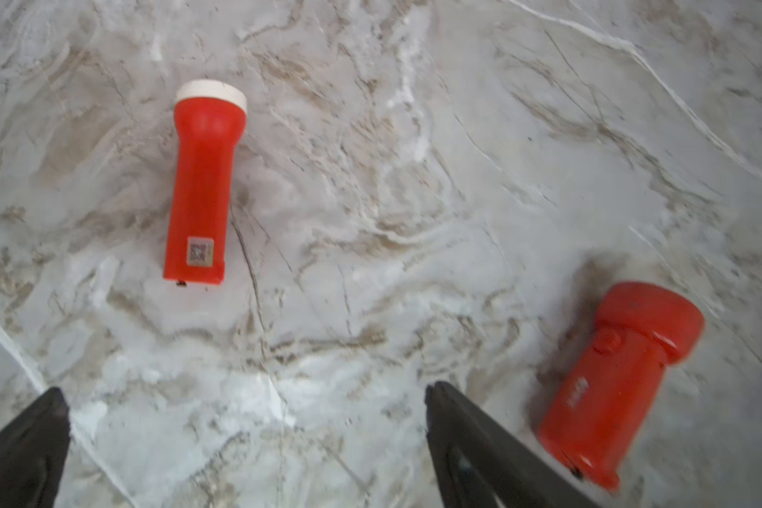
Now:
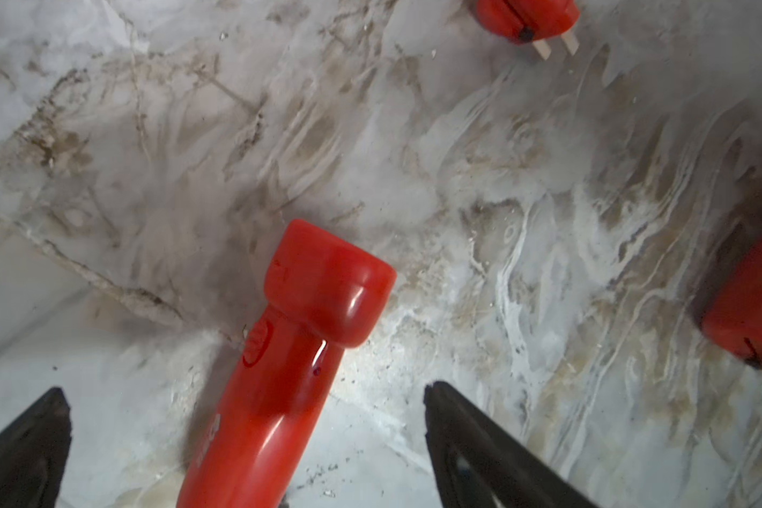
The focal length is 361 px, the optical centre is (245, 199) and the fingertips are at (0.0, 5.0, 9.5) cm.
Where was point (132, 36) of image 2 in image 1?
[285, 411]
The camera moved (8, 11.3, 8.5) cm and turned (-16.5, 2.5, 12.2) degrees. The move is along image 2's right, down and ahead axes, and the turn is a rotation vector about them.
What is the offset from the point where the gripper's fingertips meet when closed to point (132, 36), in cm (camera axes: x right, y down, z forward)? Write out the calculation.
Match in image 1: (285, 411)
Lens distortion: small, but non-square pixels can throw off triangulation
Estimated depth ≈ 15.7 cm
Right of the camera ≈ -4.9 cm
Down from the camera ≈ -6.7 cm
Offset = (right, down, depth) - fingertips = (-4.9, -6.7, 15.7) - (0.0, 5.0, 9.5) = (-4.9, -11.7, 6.2) cm
Between the fingers? no
